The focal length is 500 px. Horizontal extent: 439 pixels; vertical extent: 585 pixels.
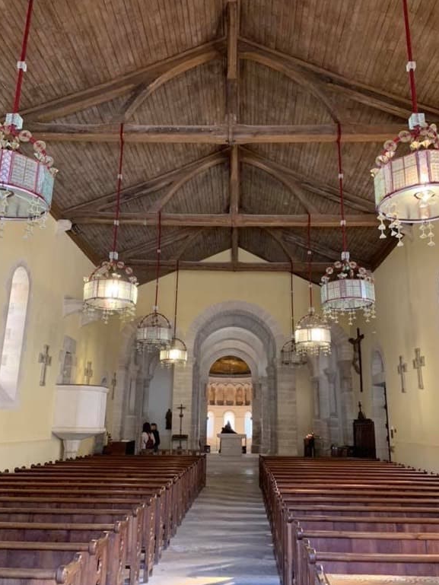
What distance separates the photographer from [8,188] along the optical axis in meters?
4.87

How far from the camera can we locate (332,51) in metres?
8.11

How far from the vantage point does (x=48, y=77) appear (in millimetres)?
7926

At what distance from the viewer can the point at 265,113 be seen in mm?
10470

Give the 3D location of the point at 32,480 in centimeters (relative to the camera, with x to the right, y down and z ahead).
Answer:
(-260, 260, 704)

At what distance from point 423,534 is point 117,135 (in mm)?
7281

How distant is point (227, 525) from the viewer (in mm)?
8335

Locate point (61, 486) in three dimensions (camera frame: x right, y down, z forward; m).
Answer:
(-2.04, 2.50, 6.55)

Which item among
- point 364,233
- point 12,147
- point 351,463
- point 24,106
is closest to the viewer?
point 12,147

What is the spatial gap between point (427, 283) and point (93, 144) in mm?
7375

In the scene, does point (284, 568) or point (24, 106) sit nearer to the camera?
point (284, 568)

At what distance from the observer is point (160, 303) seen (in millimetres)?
17467

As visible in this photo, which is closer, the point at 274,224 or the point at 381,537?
the point at 381,537

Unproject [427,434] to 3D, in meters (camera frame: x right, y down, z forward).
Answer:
(4.36, 2.97, 10.47)

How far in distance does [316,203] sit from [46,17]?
7.92 metres

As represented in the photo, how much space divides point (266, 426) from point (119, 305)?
13286 millimetres

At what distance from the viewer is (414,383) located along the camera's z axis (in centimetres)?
1126

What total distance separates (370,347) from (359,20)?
968 cm

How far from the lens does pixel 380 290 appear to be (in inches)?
548

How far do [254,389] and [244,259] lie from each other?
9.96m

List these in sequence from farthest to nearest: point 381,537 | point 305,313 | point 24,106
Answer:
point 305,313, point 24,106, point 381,537

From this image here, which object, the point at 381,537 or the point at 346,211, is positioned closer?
the point at 381,537

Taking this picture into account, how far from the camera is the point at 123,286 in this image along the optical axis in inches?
342
